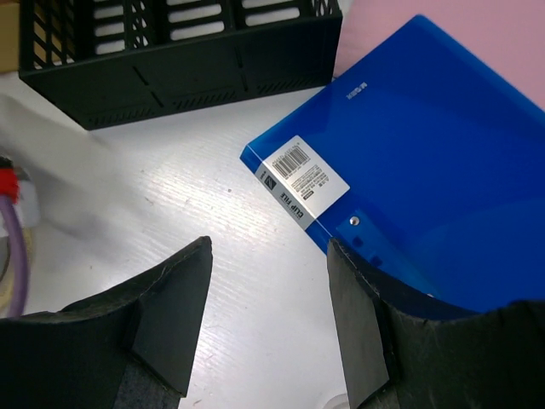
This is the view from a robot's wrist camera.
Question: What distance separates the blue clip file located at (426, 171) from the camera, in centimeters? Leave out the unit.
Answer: 30.3

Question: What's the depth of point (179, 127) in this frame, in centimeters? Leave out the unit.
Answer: 33.0

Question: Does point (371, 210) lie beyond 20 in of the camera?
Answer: no

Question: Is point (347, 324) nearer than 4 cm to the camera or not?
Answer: no

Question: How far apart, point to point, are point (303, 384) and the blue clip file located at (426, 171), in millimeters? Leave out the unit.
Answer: 211

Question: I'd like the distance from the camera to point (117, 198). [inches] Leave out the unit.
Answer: 12.4

